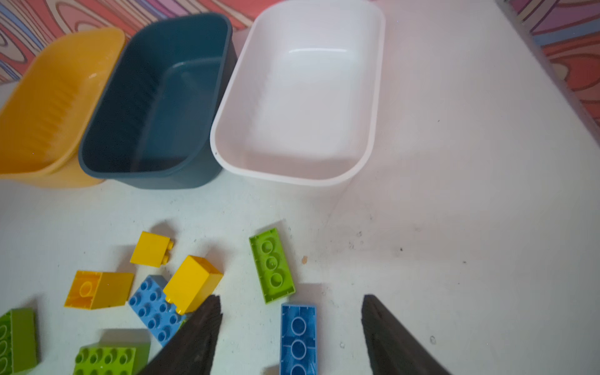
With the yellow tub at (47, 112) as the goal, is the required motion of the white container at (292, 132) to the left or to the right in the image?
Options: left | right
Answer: left
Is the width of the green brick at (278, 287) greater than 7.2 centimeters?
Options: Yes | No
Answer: No
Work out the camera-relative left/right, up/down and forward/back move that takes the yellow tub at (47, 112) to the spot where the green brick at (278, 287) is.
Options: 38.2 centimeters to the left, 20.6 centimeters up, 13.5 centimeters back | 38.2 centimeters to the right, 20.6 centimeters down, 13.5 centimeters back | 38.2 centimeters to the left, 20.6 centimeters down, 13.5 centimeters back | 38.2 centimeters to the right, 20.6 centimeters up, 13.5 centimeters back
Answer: 38.2 centimeters to the right, 20.6 centimeters down, 13.5 centimeters back
